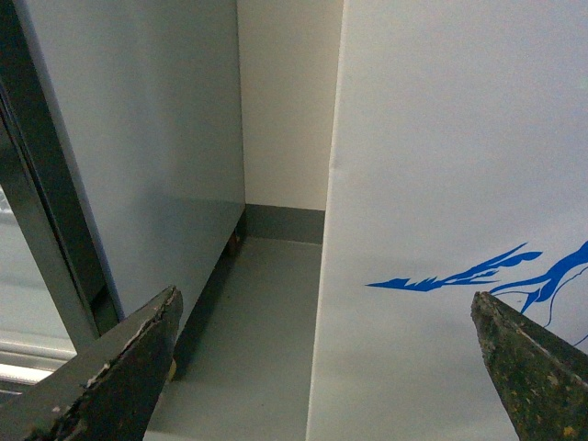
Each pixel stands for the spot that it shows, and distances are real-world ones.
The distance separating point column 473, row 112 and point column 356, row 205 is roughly 8.8 centimetres.
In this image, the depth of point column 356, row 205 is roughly 24.6 centimetres.
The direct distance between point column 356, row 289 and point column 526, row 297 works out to 12.5 centimetres.
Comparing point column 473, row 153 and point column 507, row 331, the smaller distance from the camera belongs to point column 507, row 331.
